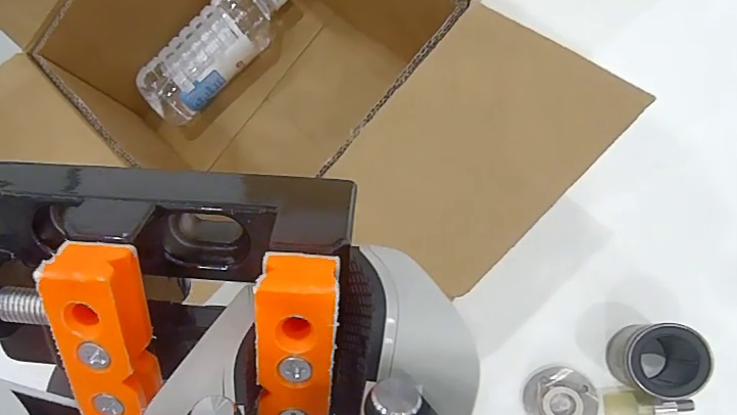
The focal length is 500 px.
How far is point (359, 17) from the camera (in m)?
0.462
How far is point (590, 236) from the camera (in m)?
0.408
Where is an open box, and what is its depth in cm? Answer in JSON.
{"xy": [497, 125], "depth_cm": 28.1}
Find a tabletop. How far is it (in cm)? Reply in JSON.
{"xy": [731, 125], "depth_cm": 38.0}
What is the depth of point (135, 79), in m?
0.535
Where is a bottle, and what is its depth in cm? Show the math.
Pixel: (215, 43)
Endpoints: (193, 18), (243, 69)
Apparent size = sqrt((243 - 193)^2 + (69 - 18)^2) = 71 px
True size ≈ 7.3 cm
Distance from the camera = focal length * true size / apparent size = 500 * 7.3 / 71 = 51.4 cm
